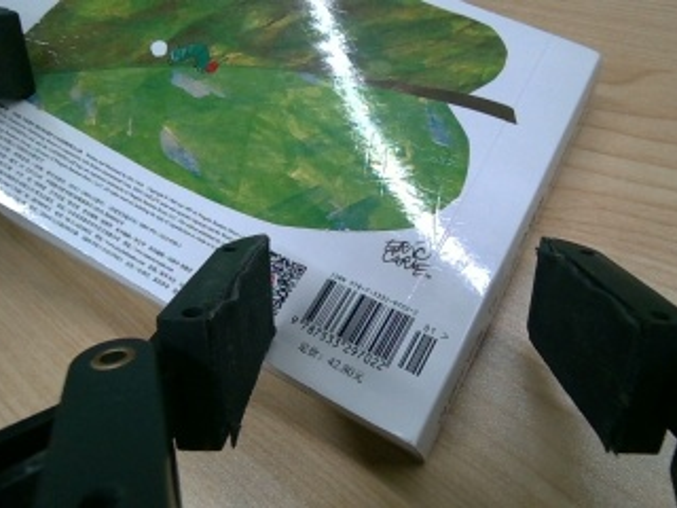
So how far away from us is the spot at (x=77, y=286) in this picture (cm)?

16

Could you figure out which of the spot at (x=100, y=299) and the spot at (x=303, y=339) is farther away?

spot at (x=100, y=299)

How far away does the spot at (x=453, y=396) sit from the point where this was shot (cm)?

11

Could you work out the distance between the spot at (x=252, y=335) and the spot at (x=189, y=85) (cm)?

9

